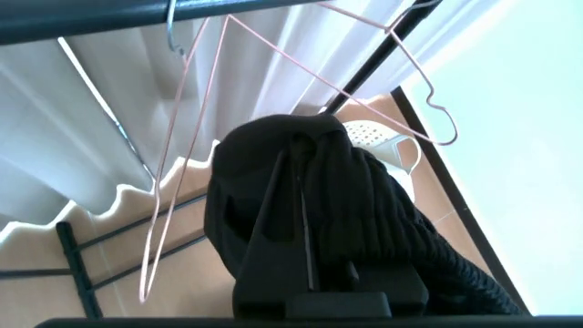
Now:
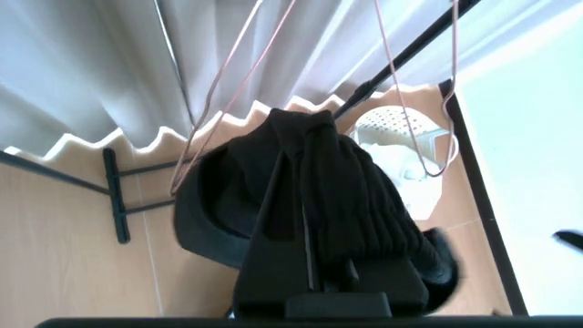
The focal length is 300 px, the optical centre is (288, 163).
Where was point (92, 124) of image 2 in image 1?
[39, 205]
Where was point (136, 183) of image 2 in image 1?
[100, 252]
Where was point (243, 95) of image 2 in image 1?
[200, 137]
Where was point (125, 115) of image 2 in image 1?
[75, 185]
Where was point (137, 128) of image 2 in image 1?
[92, 195]
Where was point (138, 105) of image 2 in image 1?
[88, 171]
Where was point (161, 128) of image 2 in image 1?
[118, 186]
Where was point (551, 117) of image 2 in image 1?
[495, 106]
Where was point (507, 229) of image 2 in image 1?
[482, 215]
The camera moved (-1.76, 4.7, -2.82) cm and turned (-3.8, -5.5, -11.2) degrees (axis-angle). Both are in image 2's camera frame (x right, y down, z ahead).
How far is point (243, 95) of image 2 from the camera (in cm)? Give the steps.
In image 1: (200, 137)
Lens distortion: small
With the camera's turn undone = (200, 137) rotated by (3.8, 5.5, 11.2) degrees = (238, 104)
Shift in y = 104 - 95 = 9 px, too small to triangulate
Depth ≈ 118.7 cm
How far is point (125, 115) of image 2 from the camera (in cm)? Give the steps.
In image 1: (75, 185)
Lens distortion: small
With the camera's turn undone = (75, 185) rotated by (3.8, 5.5, 11.2) degrees = (117, 128)
Shift in y = 128 - 115 = 13 px
Pixels from centre = 128 - 163 = -35 px
Depth = (focal length × move down - pixels from centre × move ahead) / shift = (300 × 4.7 - (-35) × (-2.82)) / 13 = (1410 - 98.7) / 13 = 1311.3 / 13 = 100.9 cm
